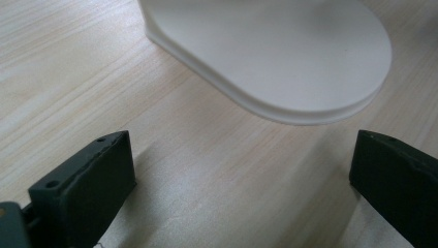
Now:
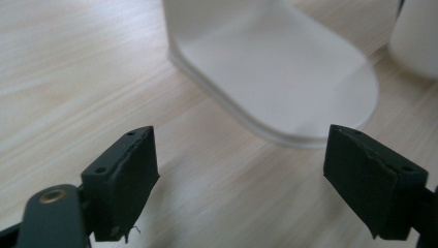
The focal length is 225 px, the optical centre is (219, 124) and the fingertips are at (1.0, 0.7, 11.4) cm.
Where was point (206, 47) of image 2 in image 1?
[185, 17]
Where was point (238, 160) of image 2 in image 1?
[234, 143]
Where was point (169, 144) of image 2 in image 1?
[154, 132]
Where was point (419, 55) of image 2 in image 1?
out of view
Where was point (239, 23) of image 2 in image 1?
out of view
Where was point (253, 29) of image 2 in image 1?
out of view
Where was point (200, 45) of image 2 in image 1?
[179, 17]
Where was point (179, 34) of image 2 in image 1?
[152, 6]
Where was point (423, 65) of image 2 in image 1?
out of view
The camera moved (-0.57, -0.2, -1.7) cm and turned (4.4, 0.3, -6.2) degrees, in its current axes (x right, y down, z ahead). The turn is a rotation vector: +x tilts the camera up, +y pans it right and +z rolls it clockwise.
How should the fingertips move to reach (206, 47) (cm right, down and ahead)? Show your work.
Same point in image 1: (185, 17)
Lens distortion: small
Without the rotation = (185, 17) rotated by (-4.4, -0.3, 6.2) degrees = (195, 34)
Disparity in y = 34 − 47 = -13 px
Pixels from centre = 34 − 124 = -90 px
Depth = (focal length × move down − pixels from centre × move ahead) / disparity = (225 × (-0.2) − (-90) × (-1.7)) / (-13) = (-45 − 153) / (-13) = -198 / (-13) = 15.2 cm
Right of the camera = (x − centre x) × depth / focal length = (206 − 219) × 15.2 / 225 = -0.9 cm
Down from the camera = (y − centre y) × depth / focal length = (47 − 124) × 15.2 / 225 = -5.2 cm
From the fingertips = (right, down, depth) − fingertips = (-0.9, -5.2, 15.2) − (1.0, 0.7, 11.4) = (-1.9, -5.9, 3.8) cm
Would the fingertips close on that exact spot? no
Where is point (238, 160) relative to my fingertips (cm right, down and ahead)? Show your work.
Same point in image 1: (234, 143)
Lens distortion: small
Without the rotation = (234, 143) rotated by (-4.4, -0.3, 6.2) degrees = (230, 162)
Disparity in x = 230 − 238 = -8 px, too small to triangulate
Depth ≈ 12.8 cm
Right of the camera = (x − centre x) × depth / focal length = (238 − 219) × 12.8 / 225 = 1.1 cm
Down from the camera = (y − centre y) × depth / focal length = (160 − 124) × 12.8 / 225 = 2.0 cm
From the fingertips = (right, down, depth) − fingertips = (1.1, 2.0, 12.8) − (1.0, 0.7, 11.4) = (0.1, 1.3, 1.4) cm
Would the fingertips close on that exact spot? maybe
